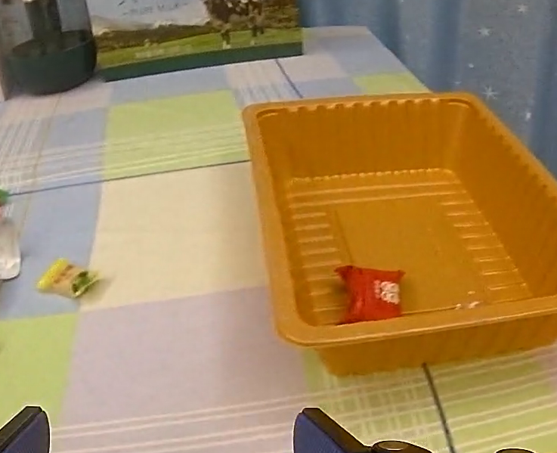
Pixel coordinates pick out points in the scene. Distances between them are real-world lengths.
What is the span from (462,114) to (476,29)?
1.636 ft

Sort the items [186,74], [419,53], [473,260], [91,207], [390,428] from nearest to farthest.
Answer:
[390,428], [473,260], [91,207], [186,74], [419,53]

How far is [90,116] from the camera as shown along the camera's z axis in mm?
632

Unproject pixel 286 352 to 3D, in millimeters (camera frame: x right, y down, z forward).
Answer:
(6, 76, 344)

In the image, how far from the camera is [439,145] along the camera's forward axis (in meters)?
0.50

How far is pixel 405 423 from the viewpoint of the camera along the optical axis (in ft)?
0.98

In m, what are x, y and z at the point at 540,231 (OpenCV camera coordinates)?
(0.187, -0.001, 0.373)

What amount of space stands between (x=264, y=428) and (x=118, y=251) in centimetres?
19.9

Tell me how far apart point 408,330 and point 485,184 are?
230 mm

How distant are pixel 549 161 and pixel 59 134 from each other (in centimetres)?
90.7

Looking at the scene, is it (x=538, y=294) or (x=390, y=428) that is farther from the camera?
(x=538, y=294)

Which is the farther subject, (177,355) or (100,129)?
(100,129)

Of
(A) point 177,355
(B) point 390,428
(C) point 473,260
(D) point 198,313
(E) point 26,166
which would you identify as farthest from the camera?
(E) point 26,166

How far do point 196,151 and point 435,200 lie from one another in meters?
0.23

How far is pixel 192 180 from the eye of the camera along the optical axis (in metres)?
0.51

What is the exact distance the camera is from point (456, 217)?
45.2 cm

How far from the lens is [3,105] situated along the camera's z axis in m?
0.69

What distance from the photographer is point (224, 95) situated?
2.145ft

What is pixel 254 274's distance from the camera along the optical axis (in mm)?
403

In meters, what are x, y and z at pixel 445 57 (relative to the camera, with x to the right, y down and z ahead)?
(0.297, -0.294, 0.932)

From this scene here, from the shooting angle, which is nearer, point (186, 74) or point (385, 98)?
point (385, 98)

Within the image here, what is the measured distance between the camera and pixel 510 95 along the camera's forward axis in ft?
3.07

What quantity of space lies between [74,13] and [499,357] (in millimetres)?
636
